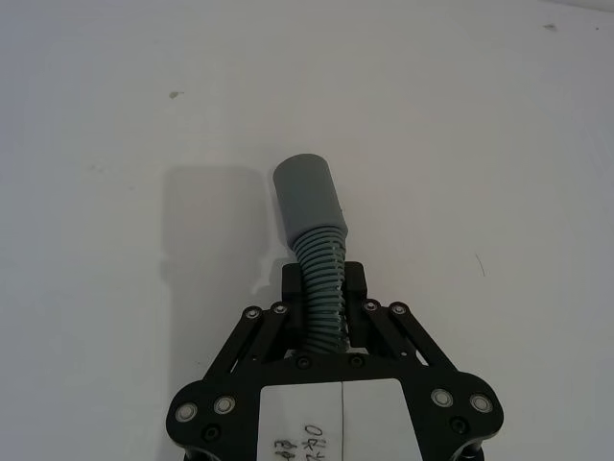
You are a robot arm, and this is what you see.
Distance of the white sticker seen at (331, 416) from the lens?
99 mm
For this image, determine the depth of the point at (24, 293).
171 mm
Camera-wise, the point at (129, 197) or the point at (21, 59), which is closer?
the point at (129, 197)
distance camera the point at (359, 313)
154 mm
